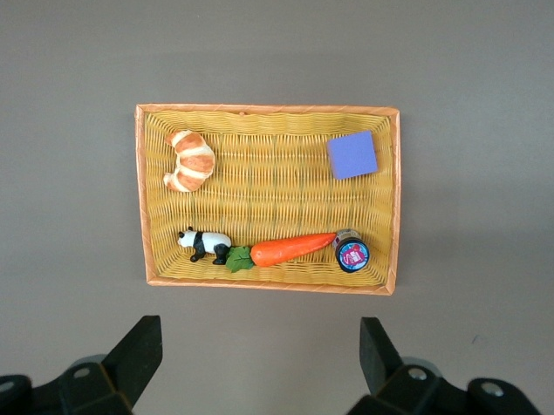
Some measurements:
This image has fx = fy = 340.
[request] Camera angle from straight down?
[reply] 8°
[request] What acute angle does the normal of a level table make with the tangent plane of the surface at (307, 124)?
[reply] 26°
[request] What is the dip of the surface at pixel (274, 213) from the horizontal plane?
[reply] 2°
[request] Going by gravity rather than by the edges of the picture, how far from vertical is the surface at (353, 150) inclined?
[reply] 87°
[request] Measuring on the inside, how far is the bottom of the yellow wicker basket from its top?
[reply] 63mm
